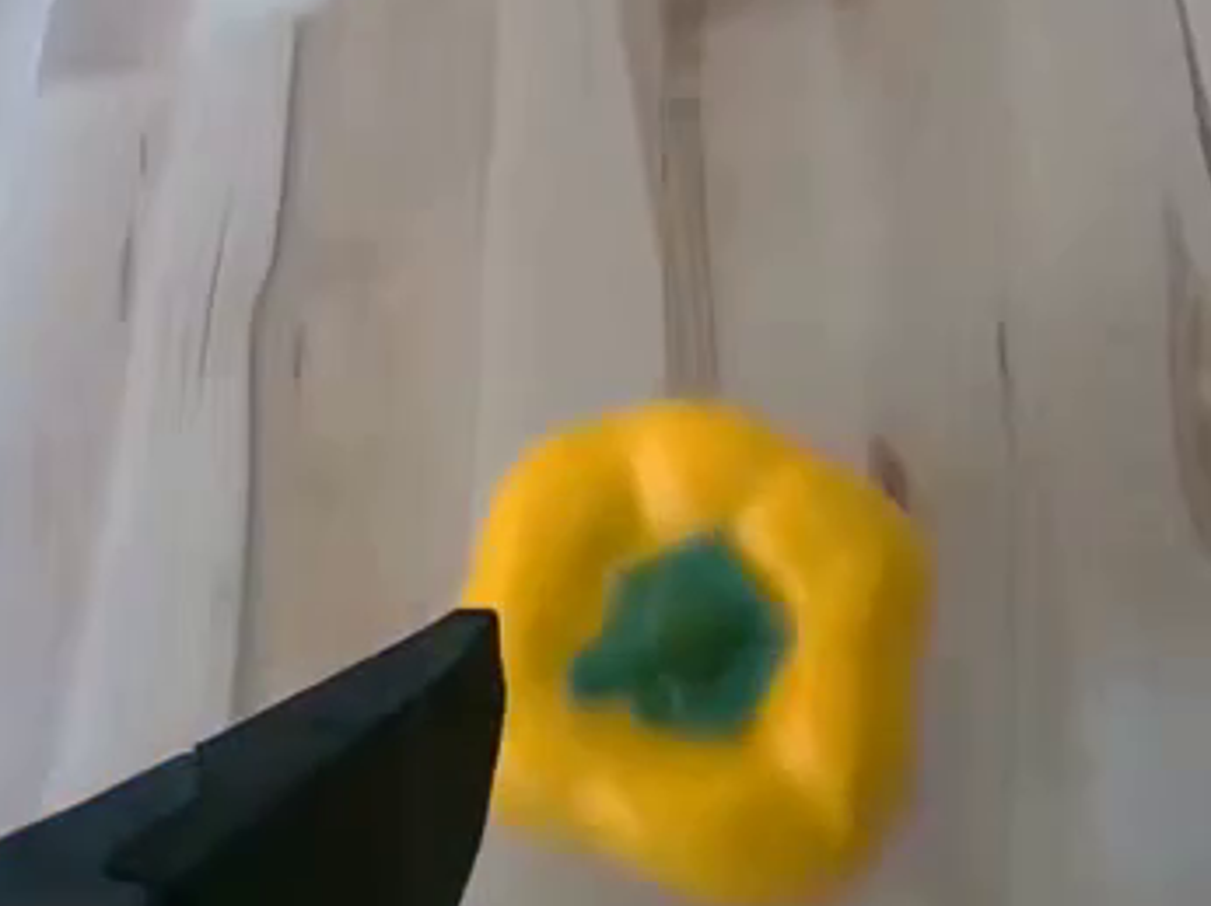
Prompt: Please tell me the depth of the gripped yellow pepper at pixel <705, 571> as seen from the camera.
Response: 0.164 m

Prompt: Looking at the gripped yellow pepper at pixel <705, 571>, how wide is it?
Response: 0.068 m

